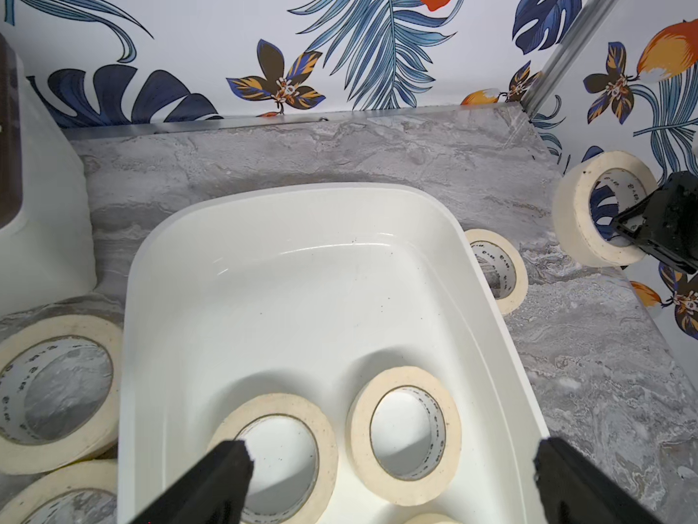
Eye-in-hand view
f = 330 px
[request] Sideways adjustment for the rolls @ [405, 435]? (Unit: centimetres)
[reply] 1.4 cm right
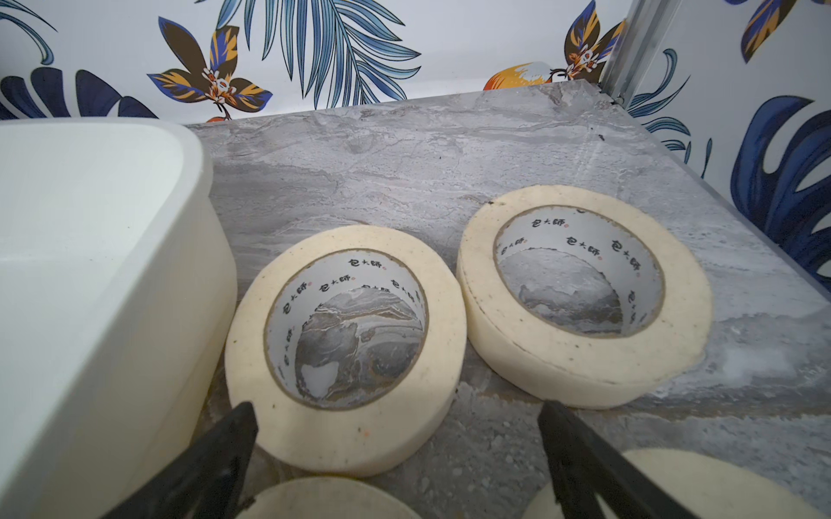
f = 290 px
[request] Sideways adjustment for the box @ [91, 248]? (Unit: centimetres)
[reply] 25.4 cm left
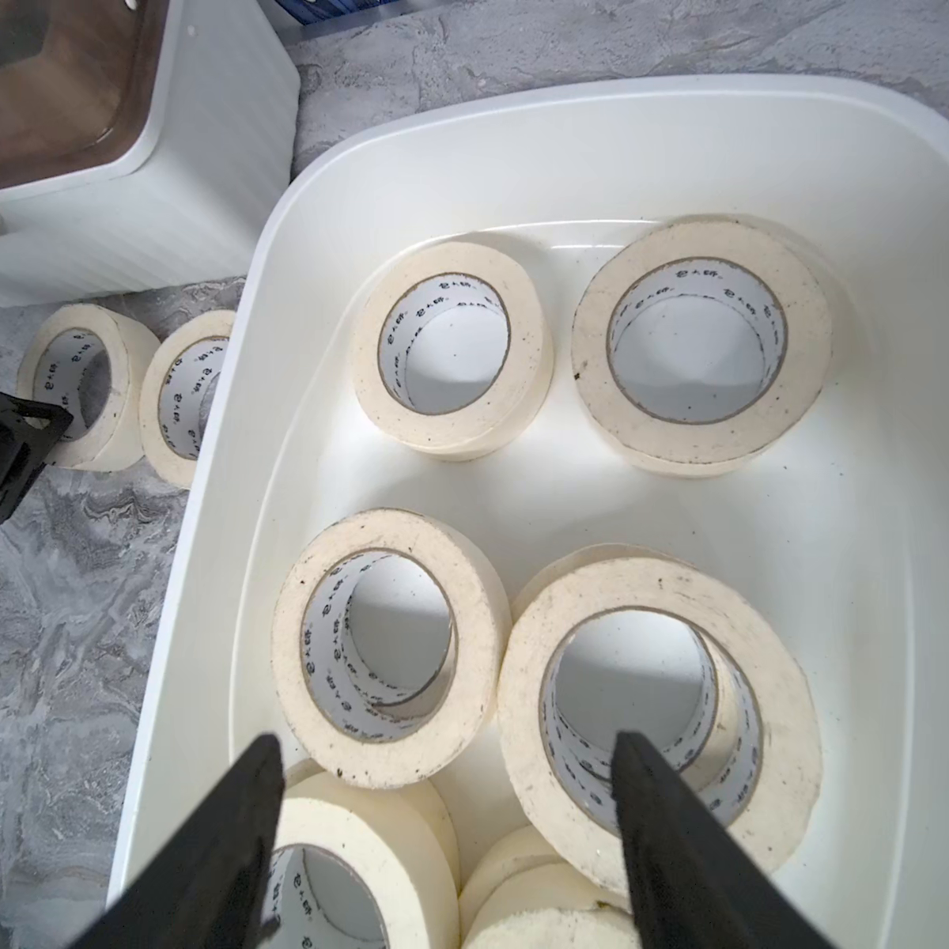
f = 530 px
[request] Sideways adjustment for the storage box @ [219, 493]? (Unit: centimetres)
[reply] 12.8 cm left
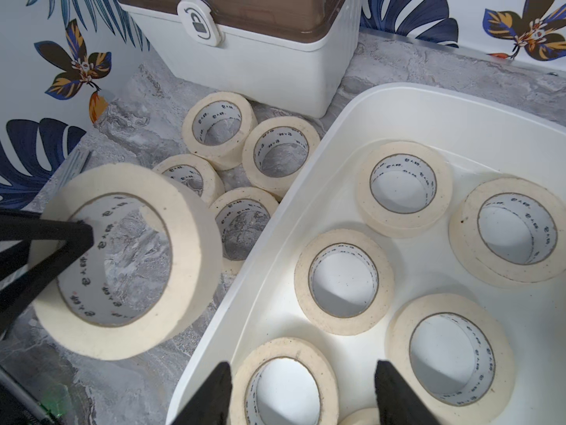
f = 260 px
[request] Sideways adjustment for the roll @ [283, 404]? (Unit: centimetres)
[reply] 2.7 cm left
